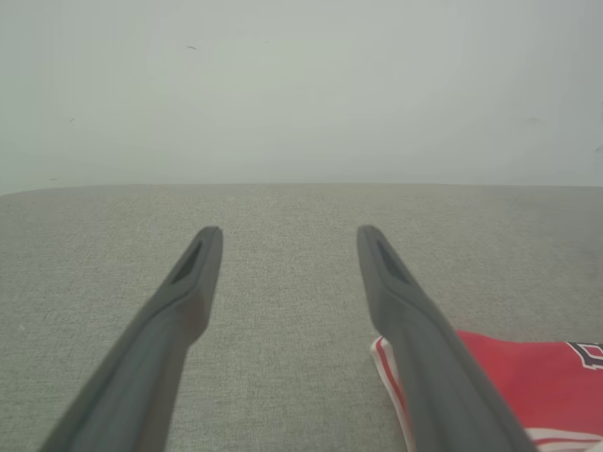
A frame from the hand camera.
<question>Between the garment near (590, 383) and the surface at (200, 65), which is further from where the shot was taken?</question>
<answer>The surface at (200, 65).</answer>
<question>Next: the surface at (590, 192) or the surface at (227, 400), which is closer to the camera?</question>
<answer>The surface at (227, 400).</answer>
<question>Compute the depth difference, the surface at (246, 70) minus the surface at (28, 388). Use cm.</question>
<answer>34.5 cm.</answer>
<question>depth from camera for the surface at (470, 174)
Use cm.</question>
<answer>70.8 cm.</answer>
